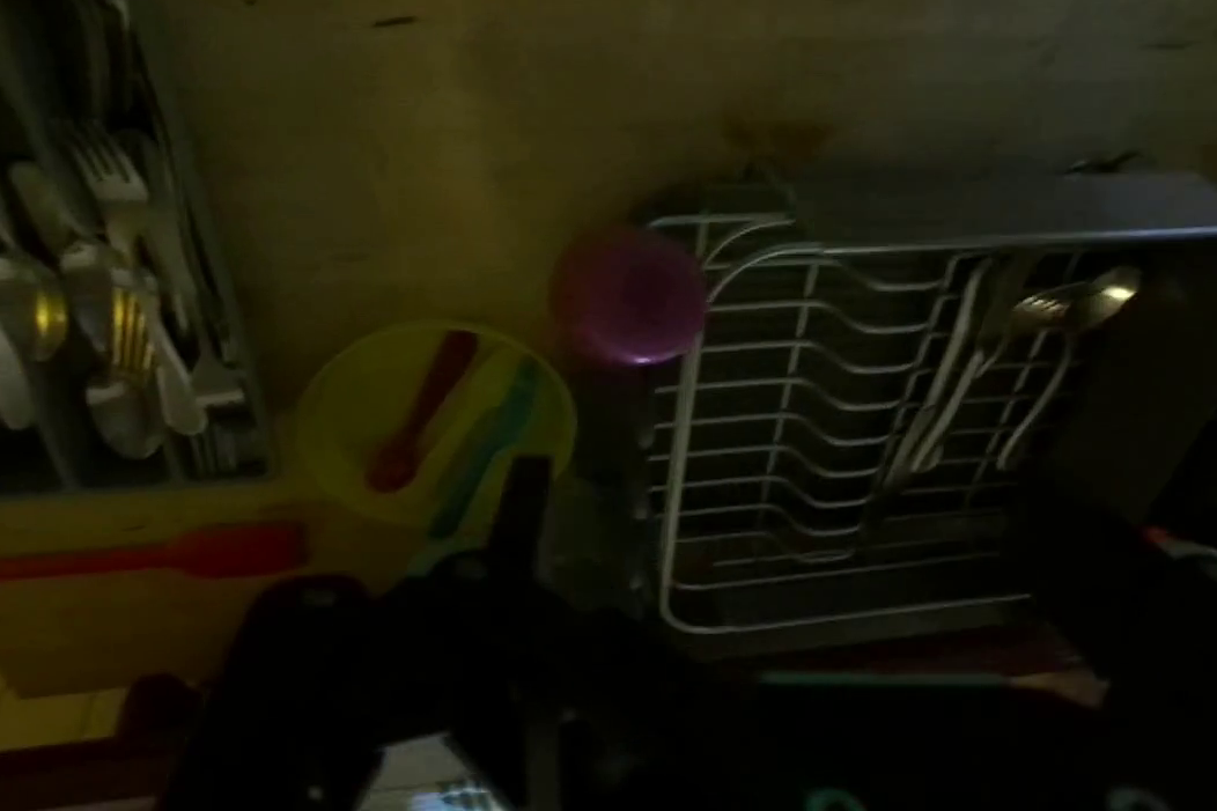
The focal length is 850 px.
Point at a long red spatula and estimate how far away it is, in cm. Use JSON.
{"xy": [235, 551], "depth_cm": 63.0}
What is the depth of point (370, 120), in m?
0.45
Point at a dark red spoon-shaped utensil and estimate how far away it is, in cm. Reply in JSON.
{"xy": [408, 434], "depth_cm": 58.5}
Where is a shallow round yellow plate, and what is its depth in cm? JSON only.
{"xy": [327, 429], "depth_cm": 57.3}
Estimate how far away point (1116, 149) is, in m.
0.53
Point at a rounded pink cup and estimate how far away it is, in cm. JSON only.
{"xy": [629, 297], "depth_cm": 38.8}
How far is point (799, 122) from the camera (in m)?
0.49
